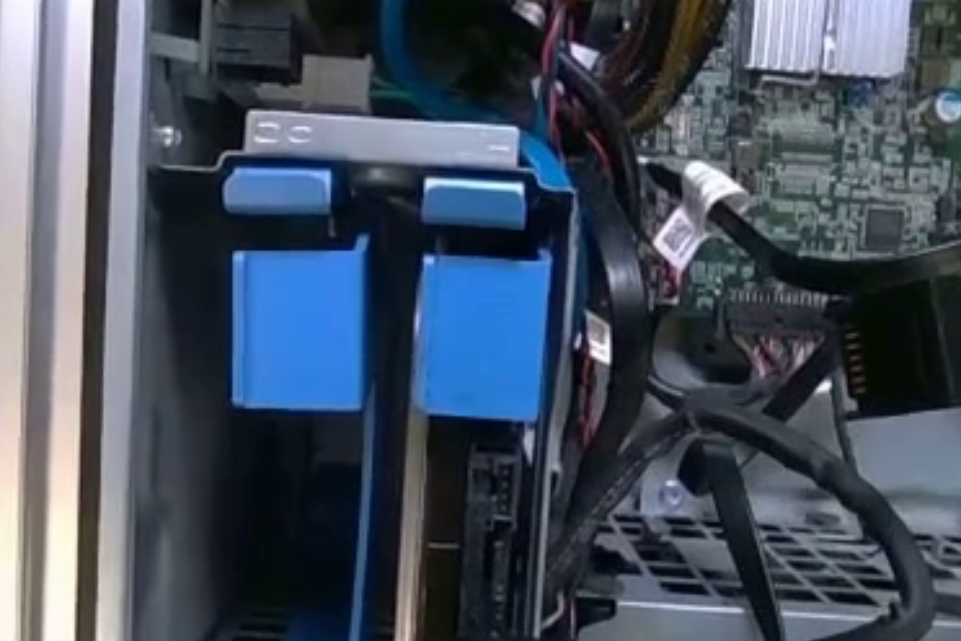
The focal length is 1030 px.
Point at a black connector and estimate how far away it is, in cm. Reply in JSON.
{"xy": [910, 342], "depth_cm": 10.7}
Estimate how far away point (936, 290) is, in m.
0.104
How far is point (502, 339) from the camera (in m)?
0.166
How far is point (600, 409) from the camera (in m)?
0.213
